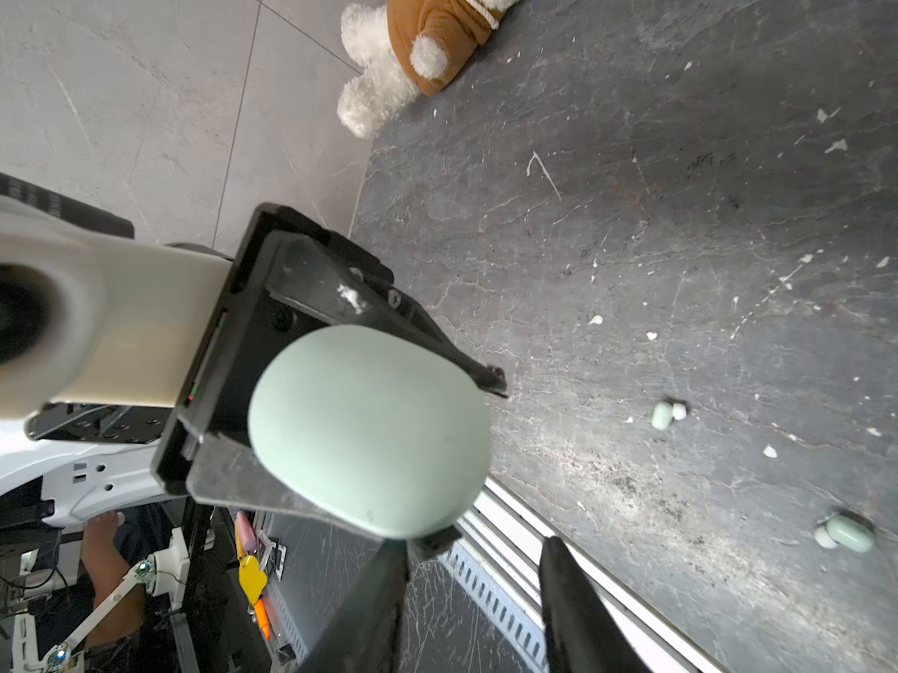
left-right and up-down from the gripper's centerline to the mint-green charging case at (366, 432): Left by 1.0 in, then up by 1.1 in
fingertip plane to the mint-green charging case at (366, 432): 0.4 in
